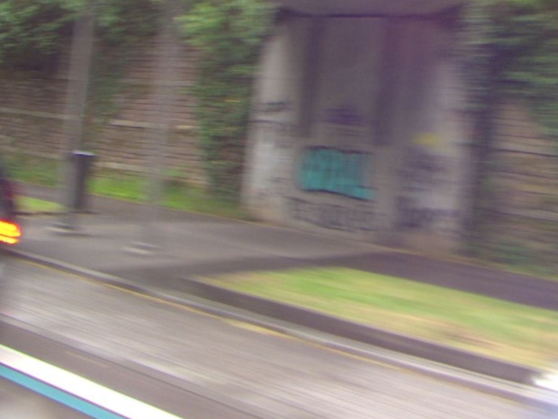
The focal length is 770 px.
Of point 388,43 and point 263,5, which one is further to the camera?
point 263,5

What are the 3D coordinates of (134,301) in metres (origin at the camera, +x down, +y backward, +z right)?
(0.97, -9.20, -1.54)

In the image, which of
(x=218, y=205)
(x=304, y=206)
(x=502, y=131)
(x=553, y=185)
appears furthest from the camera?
(x=218, y=205)

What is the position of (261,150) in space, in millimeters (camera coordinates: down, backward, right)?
(-1244, -17517, -346)

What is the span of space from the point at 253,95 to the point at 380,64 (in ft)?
14.4

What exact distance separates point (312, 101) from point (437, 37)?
3132 millimetres

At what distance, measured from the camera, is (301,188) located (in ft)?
53.4

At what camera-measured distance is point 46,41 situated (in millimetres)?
22899

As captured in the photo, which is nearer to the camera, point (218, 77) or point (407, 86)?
point (407, 86)

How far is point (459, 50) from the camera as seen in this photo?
1381 cm

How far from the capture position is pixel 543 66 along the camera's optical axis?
13.3 metres

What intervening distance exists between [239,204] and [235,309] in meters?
9.67

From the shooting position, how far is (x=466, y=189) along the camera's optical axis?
1376 cm

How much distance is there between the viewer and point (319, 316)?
25.7ft

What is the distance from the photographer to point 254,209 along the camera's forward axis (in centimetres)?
1762

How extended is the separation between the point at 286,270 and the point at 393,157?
429 cm

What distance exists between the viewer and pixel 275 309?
8177mm

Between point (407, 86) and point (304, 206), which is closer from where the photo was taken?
point (407, 86)

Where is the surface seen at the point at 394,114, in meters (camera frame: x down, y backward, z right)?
(-1.73, -14.55, 2.18)

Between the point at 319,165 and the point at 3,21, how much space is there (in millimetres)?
11497

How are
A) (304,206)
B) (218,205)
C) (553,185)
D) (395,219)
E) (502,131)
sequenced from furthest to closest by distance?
1. (218,205)
2. (304,206)
3. (395,219)
4. (502,131)
5. (553,185)

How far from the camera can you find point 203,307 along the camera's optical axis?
875cm

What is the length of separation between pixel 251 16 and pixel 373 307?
36.2 ft
